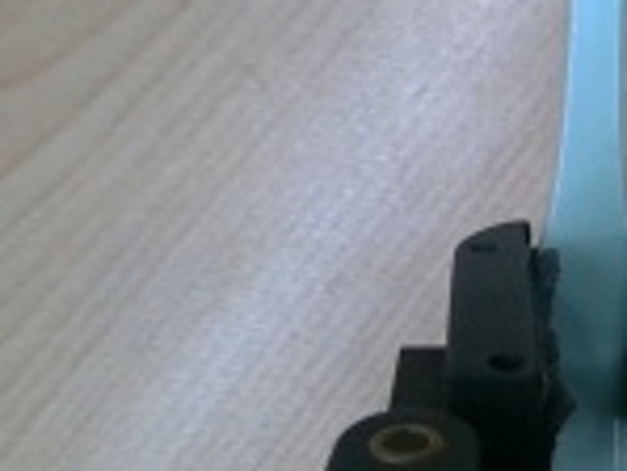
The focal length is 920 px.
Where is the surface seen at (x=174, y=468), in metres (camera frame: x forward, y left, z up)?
(0.164, 0.023, -0.040)

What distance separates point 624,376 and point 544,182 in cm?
4.9

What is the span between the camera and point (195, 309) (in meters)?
0.161

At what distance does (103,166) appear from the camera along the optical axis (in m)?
0.163

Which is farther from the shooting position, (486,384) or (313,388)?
(313,388)

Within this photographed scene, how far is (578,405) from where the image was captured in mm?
101

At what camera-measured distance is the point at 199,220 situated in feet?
0.522

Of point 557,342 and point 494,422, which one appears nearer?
point 494,422

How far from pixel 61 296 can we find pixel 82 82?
37 mm

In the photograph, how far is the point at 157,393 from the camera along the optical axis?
164 mm

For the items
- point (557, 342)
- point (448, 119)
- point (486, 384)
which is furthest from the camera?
point (448, 119)

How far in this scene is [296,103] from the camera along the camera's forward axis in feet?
0.502

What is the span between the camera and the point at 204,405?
0.162 metres

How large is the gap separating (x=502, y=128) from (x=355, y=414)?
54 millimetres

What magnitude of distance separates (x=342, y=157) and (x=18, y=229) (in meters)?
0.058

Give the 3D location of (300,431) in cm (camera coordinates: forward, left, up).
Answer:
(15.7, 0.2, -3.3)

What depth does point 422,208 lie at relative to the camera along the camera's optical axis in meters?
0.149

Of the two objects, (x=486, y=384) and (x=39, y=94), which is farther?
(x=39, y=94)

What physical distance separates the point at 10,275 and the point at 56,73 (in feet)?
0.116

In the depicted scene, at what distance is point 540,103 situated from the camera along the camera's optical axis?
142 millimetres

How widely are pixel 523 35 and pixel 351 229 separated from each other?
42 mm

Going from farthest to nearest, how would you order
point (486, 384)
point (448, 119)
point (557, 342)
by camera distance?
point (448, 119)
point (557, 342)
point (486, 384)

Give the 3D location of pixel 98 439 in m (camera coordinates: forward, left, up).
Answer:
(0.167, 0.036, -0.035)
